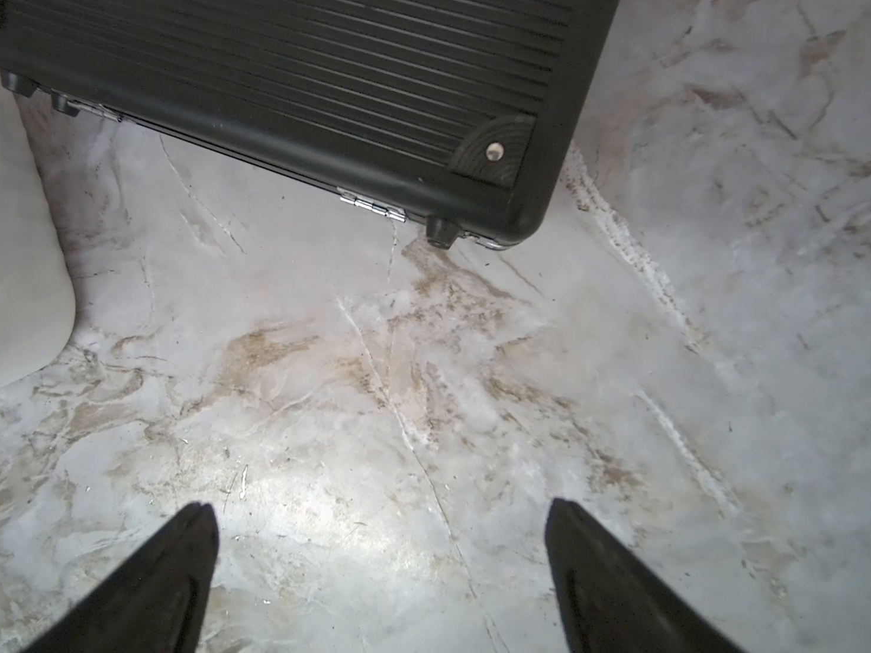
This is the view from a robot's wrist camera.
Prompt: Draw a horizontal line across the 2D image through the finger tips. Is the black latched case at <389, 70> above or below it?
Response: above

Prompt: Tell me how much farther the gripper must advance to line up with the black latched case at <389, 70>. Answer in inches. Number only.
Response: 4.3

